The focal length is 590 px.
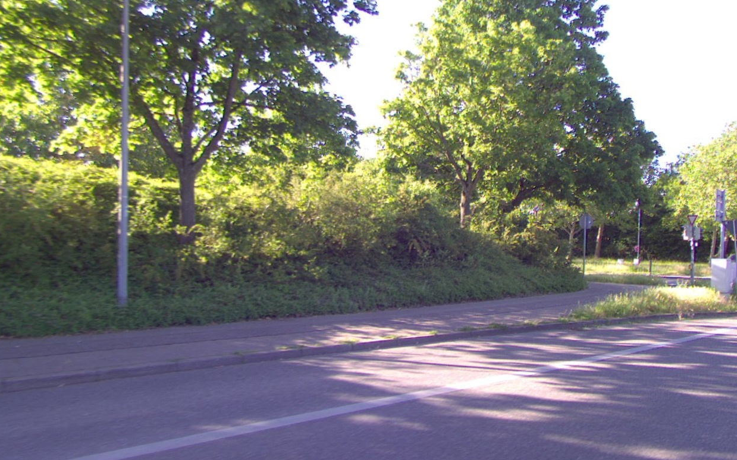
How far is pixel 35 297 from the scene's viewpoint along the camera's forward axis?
10.1 meters

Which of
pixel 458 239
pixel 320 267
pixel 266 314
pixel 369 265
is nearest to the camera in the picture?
pixel 266 314

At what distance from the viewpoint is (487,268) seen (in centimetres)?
1853

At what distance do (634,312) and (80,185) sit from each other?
44.7ft

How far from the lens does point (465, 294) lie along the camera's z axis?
16.7 m

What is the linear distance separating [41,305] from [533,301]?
12.1 meters

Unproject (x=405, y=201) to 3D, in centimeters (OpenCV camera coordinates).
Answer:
(111, -81, 1770)

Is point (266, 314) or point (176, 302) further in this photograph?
point (266, 314)

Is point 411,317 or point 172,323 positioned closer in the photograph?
point 172,323

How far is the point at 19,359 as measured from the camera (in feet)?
25.7

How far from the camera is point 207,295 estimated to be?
12053 millimetres

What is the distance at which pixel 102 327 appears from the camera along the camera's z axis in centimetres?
1021

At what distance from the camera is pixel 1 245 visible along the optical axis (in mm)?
10640

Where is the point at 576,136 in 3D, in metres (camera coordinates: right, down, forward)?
(8.36, -3.61, 23.86)

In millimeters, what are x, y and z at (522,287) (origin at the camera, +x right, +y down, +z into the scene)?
(4961, 1796, 18834)

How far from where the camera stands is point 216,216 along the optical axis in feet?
43.2

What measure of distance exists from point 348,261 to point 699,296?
977 centimetres

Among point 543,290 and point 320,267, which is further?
point 543,290

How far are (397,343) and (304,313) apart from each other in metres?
3.08

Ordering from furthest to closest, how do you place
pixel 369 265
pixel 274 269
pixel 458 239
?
pixel 458 239, pixel 369 265, pixel 274 269

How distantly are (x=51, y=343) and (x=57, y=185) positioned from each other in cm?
466

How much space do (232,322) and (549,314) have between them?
7.35m

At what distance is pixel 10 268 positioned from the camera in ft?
35.7
